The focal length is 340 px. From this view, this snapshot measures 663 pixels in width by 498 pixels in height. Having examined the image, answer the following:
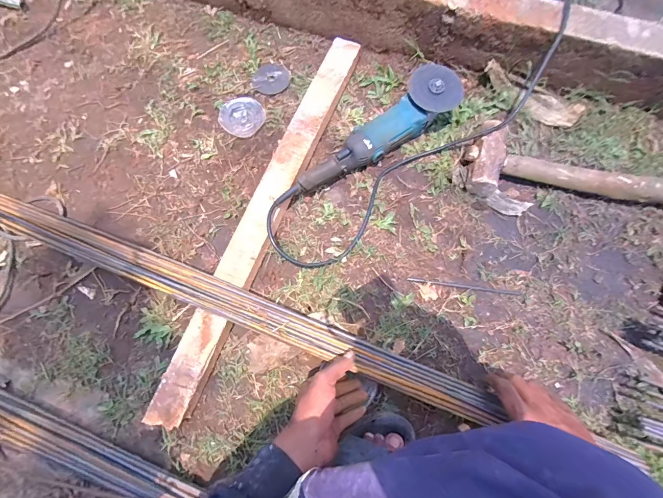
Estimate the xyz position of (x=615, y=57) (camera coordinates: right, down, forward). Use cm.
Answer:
(49.2, -33.1, 59.0)

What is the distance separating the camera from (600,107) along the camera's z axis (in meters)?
0.65

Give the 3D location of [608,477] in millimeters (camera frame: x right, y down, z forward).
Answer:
(120, 99, 147)

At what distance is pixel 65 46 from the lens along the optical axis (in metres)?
0.73

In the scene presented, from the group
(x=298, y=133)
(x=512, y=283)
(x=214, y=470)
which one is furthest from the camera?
(x=298, y=133)

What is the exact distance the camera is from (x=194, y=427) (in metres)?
0.53

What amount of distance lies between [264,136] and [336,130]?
0.14 m

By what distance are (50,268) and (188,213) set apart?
254mm

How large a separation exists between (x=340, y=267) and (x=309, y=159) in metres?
0.22

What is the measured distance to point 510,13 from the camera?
1.920 feet

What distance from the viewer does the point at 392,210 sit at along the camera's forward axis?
0.62 metres

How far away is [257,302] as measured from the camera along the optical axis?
52.7 centimetres

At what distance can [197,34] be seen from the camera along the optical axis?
2.438 ft

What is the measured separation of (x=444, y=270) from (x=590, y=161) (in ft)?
1.17

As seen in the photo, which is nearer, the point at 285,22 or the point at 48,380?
the point at 48,380

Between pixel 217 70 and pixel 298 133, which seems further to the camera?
pixel 217 70

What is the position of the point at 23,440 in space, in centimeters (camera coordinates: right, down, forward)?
(-46.0, 28.6, 50.9)

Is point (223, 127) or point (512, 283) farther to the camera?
point (223, 127)

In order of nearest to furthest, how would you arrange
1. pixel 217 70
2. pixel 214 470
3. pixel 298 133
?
1. pixel 214 470
2. pixel 298 133
3. pixel 217 70

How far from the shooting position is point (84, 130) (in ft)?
2.22

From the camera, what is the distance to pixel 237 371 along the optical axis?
0.55 m

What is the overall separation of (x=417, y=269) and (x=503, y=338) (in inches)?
6.94

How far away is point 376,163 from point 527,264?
1.045ft
